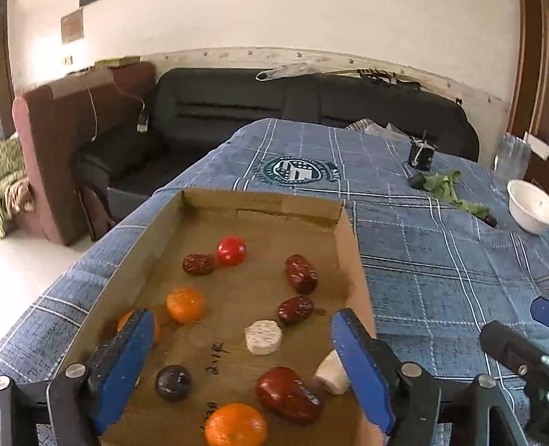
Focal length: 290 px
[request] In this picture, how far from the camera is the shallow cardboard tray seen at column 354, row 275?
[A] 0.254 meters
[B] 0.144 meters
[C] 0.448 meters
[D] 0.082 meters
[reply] A
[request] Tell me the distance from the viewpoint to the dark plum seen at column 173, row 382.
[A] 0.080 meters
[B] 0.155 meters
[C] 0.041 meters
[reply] B
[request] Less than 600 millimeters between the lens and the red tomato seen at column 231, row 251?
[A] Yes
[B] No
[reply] A
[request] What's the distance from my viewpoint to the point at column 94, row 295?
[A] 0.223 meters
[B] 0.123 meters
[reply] A
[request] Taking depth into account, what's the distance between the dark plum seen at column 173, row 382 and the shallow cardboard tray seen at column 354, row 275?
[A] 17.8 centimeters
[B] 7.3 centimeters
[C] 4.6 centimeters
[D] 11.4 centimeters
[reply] A
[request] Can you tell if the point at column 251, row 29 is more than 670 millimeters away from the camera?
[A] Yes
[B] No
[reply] A
